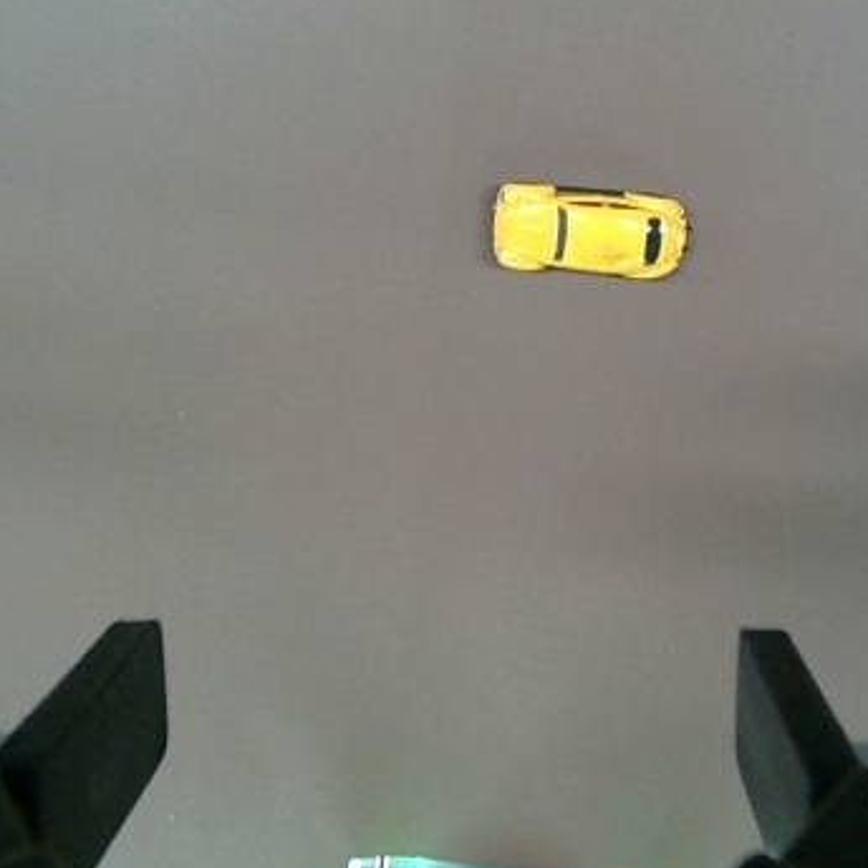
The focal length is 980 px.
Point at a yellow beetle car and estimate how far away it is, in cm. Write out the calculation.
Position in the image: (576, 228)
Edges: (493, 223), (686, 239)
Size in the image = sqrt((686 - 493)^2 + (239 - 223)^2) = 194 px
Real size ≈ 10.5 cm
Distance from the camera = focal length * real size / size in the image = 980 * 10.5 / 194 = 53.0 cm
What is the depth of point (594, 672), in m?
0.615
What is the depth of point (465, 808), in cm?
64.1
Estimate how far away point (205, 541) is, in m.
0.608
